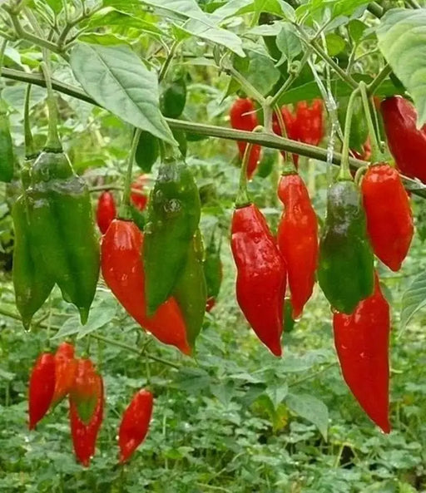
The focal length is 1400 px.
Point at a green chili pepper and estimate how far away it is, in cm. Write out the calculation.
Pixel: (64, 228)
Edge pixels: (46, 150), (84, 322)
Size in the image = √((84 - 46)² + (322 - 150)²) = 176 px
True size ≈ 8.4 cm
Depth = focal length · true size / size in the image = 1400 · 8.4 / 176 = 66.8 cm
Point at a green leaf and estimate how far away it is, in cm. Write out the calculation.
Pixel: (121, 86)
Edge pixels: (76, 44), (175, 142)
Size in the image = √((175 - 76)² + (142 - 44)²) = 139 px
True size ≈ 6.1 cm
Depth = focal length · true size / size in the image = 1400 · 6.1 / 139 = 61.4 cm
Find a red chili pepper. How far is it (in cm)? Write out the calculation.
Pixel: (366, 354)
Edge pixels: (349, 279), (386, 432)
Size in the image = √((386 - 349)² + (432 - 279)²) = 157 px
True size ≈ 8.1 cm
Depth = focal length · true size / size in the image = 1400 · 8.1 / 157 = 72.2 cm
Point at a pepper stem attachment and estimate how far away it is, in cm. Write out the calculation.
Pixel: (52, 108)
Edge pixels: (45, 50), (55, 151)
Size in the image = √((55 - 45)² + (151 - 50)²) = 101 px
True size ≈ 4.8 cm
Depth = focal length · true size / size in the image = 1400 · 4.8 / 101 = 66.5 cm
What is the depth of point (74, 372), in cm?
106.1
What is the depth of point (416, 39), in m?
0.57
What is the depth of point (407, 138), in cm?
77.8
